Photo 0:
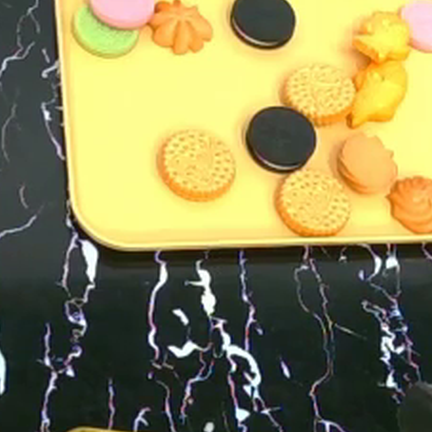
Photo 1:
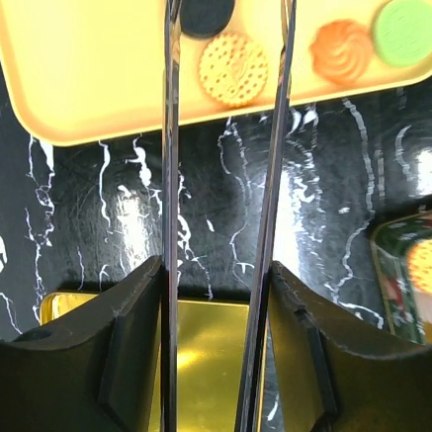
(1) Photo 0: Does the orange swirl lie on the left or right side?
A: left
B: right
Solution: B
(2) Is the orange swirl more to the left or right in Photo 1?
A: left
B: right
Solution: B
